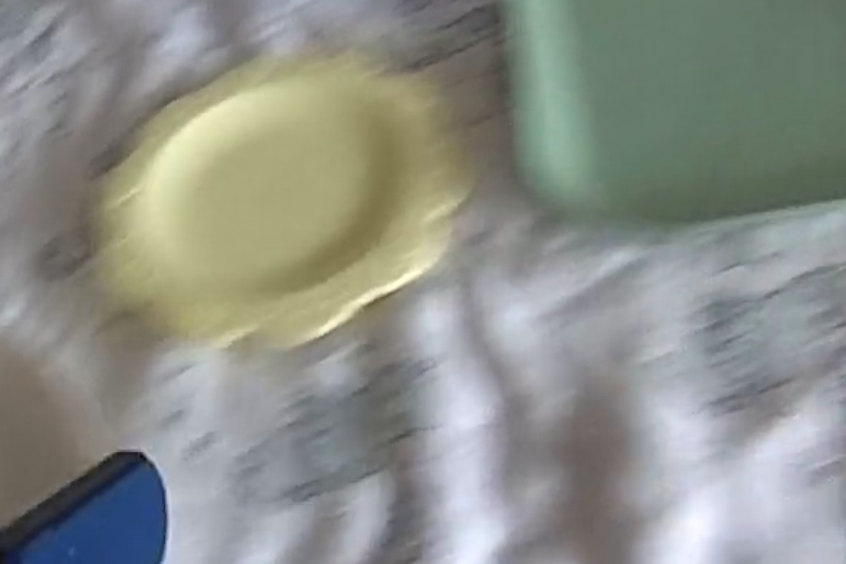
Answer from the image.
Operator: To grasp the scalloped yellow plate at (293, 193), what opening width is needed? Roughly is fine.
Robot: 0.10 m
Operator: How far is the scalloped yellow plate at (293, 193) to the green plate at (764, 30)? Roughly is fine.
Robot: 0.14 m
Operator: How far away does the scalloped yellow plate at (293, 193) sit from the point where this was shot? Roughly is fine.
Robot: 0.28 m
